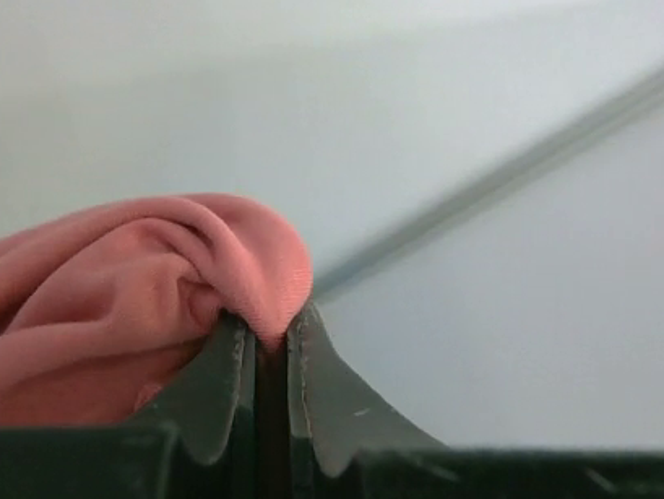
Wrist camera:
**Checking: how far is point x=551, y=177 from my camera right now?**
about 37.6 in

**Checking: how far is point x=356, y=353 from my camera right now?**
about 43.3 in

**Checking: how far is point x=595, y=54 from my camera right now?**
about 31.2 in

**Checking: how far is point x=536, y=342 from my camera right now?**
about 37.0 in

**Checking: how far is point x=476, y=324 from my camera right now?**
about 39.1 in

**Checking: how far is point x=330, y=236 from my camera right now?**
about 39.2 in

